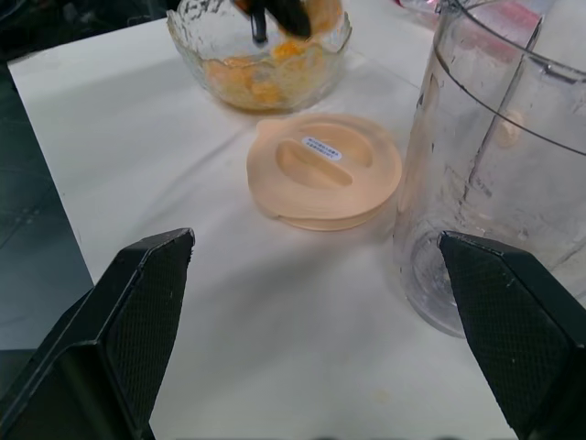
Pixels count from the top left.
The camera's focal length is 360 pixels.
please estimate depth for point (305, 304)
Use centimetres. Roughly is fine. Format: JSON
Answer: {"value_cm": 24}
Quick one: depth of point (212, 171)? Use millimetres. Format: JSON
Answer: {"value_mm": 322}
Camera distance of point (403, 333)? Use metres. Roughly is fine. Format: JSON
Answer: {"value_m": 0.23}
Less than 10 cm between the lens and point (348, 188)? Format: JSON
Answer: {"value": false}
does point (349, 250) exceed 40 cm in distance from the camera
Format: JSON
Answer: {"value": false}
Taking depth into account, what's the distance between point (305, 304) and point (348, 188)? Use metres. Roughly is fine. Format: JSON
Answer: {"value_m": 0.10}
